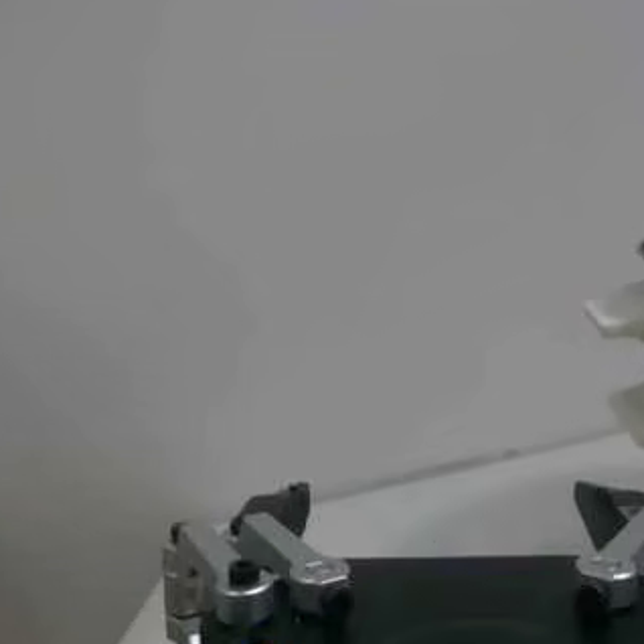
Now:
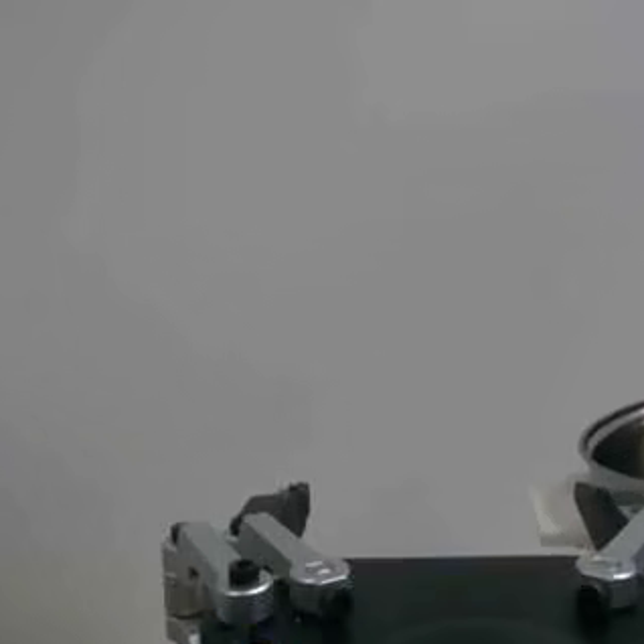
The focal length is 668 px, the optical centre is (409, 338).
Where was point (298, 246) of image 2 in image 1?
[336, 89]
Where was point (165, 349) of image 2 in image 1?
[205, 204]
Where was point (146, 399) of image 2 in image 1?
[190, 256]
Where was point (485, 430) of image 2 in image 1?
[533, 279]
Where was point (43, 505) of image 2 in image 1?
[98, 364]
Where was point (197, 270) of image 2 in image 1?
[233, 119]
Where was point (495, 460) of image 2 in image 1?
[543, 310]
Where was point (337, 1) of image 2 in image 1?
out of view
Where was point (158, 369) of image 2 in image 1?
[200, 225]
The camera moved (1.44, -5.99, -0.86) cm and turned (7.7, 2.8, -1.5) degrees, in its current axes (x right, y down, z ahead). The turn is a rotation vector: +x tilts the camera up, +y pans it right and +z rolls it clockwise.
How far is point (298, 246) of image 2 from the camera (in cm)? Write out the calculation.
Same point in image 1: (336, 89)
Lens distortion: small
Without the rotation = (336, 89) rotated by (-7.7, -2.8, 1.5) degrees = (311, 184)
Shift in y = 184 - 246 = -62 px
Pixels from centre = 184 - 338 = -154 px
Depth = (focal length * move down - pixels from centre * move ahead) / shift = (668 * (-5.99) - (-154) * (-0.86)) / (-62) = (-4001.32 - 132.44) / (-62) = -4133.76 / (-62) = 66.7 cm
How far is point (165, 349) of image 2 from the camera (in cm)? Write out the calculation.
Same point in image 1: (205, 204)
Lens distortion: small
Without the rotation = (205, 204) rotated by (-7.7, -2.8, 1.5) degrees = (175, 288)
Shift in y = 288 - 349 = -61 px
Pixels from centre = 288 - 338 = -50 px
Depth = (focal length * move down - pixels from centre * move ahead) / shift = (668 * (-5.99) - (-50) * (-0.86)) / (-61) = (-4001.32 - 43) / (-61) = -4044.32 / (-61) = 66.3 cm
